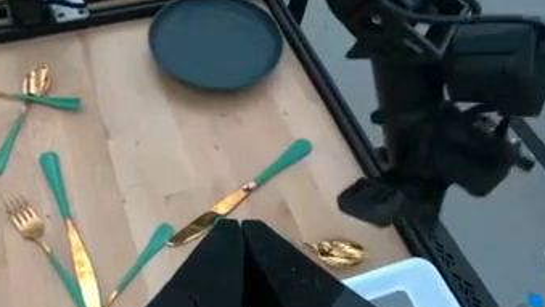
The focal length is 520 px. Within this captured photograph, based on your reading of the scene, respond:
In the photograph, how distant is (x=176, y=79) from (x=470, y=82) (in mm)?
410

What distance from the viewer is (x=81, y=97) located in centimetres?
67.9

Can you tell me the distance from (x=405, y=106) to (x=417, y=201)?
95 mm

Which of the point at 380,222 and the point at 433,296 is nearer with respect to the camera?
the point at 380,222

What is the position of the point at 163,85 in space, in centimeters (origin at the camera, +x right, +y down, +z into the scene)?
(-15.4, -9.4, 71.5)

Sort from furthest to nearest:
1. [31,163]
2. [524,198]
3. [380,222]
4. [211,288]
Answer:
[524,198] > [31,163] > [380,222] > [211,288]

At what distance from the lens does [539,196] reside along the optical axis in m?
1.847

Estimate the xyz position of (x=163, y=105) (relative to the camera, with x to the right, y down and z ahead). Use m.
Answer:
(-0.150, -0.066, 0.696)

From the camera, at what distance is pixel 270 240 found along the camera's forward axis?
0.095 metres

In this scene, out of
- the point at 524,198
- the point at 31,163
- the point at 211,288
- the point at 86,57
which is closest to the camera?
the point at 211,288

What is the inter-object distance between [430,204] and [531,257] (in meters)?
1.355

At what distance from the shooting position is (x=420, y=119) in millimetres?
479

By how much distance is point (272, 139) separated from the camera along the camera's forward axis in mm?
693

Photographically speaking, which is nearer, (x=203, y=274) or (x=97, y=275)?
(x=203, y=274)

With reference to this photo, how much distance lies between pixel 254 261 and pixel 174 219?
53.1cm

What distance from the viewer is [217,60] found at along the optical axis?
745mm

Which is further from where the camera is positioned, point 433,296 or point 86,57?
point 86,57

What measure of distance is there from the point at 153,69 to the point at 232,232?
0.666 m

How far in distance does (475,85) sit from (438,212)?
0.530 ft

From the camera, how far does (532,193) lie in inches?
72.91

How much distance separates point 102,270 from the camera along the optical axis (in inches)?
21.64

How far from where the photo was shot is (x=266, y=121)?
709mm

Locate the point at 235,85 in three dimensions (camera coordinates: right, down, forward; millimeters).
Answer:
(-52, -92, 710)
